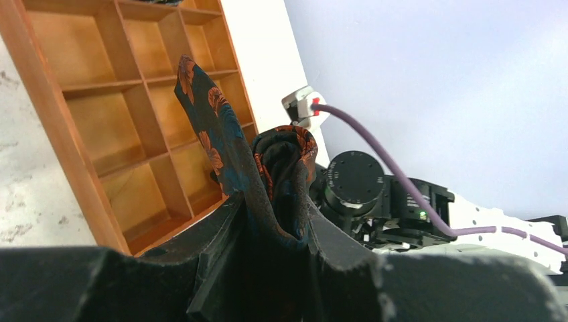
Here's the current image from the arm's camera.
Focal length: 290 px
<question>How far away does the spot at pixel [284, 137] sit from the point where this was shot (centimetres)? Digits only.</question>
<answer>14.9</answer>
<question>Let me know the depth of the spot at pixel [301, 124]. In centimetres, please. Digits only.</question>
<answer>32.1</answer>
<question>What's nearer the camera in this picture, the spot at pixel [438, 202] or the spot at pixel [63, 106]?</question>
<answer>spot at pixel [63, 106]</answer>
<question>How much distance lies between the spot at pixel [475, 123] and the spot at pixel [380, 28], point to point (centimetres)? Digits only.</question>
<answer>31.1</answer>
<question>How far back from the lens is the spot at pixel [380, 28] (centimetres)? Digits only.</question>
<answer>65.9</answer>
